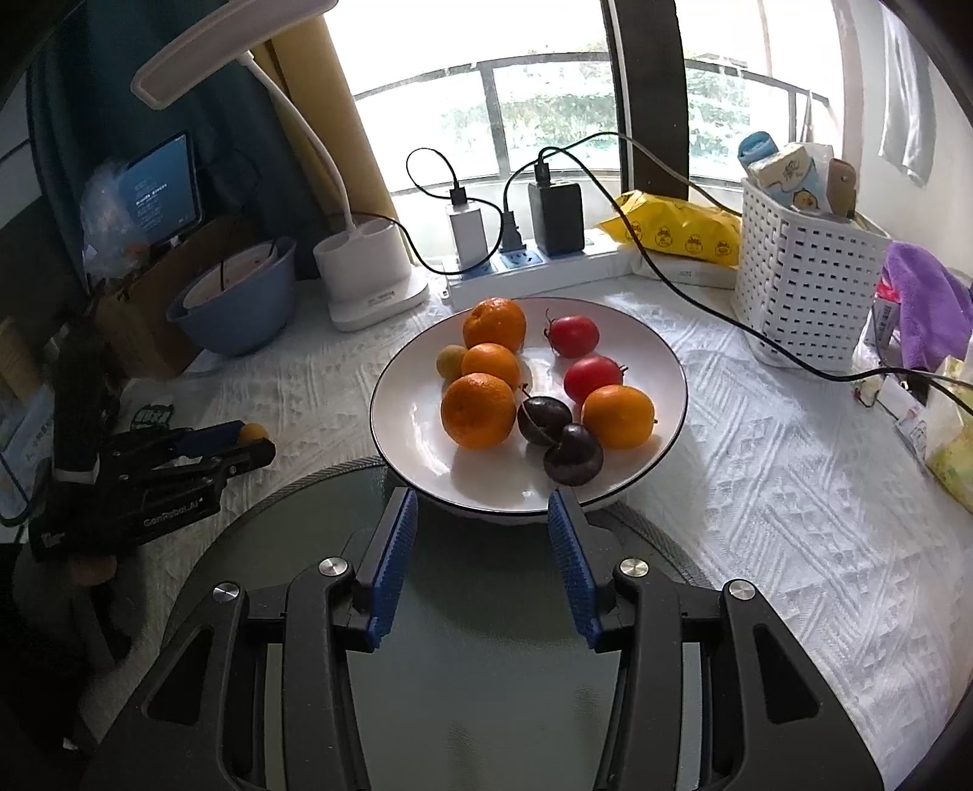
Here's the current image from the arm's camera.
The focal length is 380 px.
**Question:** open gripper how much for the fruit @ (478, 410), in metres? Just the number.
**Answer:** 0.038

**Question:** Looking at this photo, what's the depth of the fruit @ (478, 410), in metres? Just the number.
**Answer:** 0.181

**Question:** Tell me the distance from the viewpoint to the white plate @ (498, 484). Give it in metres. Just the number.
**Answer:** 0.184

